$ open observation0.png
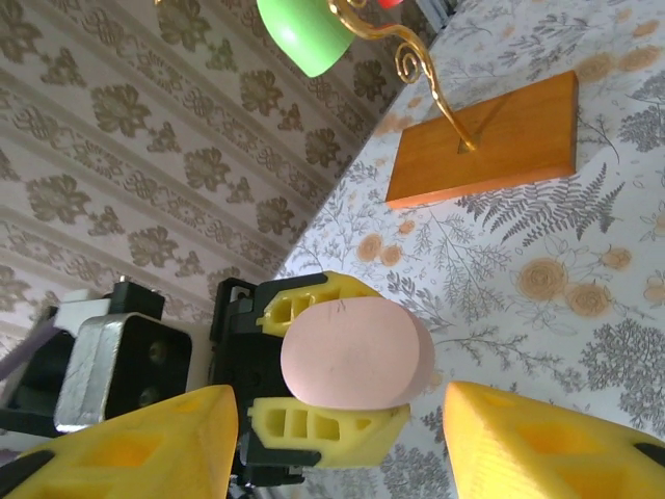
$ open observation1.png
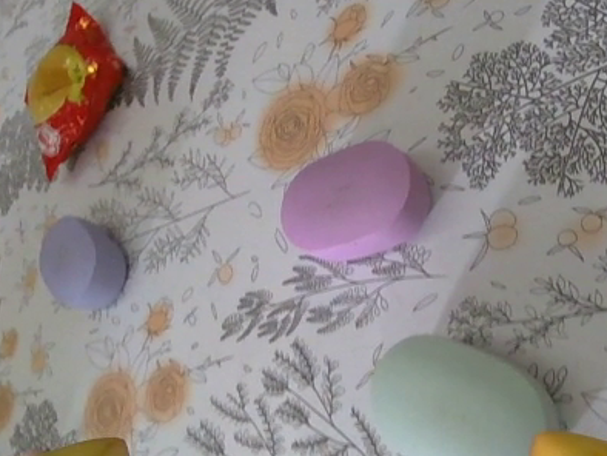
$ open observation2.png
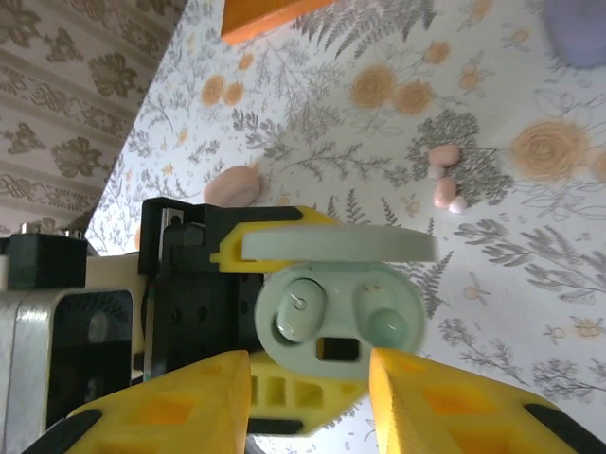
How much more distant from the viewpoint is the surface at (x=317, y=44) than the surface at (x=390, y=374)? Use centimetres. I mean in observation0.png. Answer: 28.8 centimeters
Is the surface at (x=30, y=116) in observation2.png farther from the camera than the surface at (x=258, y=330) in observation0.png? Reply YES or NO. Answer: YES
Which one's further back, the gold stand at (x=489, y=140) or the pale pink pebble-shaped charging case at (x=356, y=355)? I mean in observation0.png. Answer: the gold stand
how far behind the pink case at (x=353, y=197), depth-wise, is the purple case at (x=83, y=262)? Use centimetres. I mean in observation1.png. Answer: 9.2 centimeters
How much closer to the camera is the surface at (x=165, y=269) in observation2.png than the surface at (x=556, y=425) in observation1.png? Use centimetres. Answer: 2.4 centimeters
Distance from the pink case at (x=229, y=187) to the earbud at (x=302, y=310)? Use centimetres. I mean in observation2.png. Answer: 23.8 centimeters
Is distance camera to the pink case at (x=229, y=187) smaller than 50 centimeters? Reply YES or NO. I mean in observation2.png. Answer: YES
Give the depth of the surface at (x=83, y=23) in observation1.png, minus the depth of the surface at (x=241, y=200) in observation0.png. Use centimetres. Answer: -23.7 centimeters
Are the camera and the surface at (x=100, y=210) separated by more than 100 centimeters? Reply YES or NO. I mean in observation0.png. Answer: NO
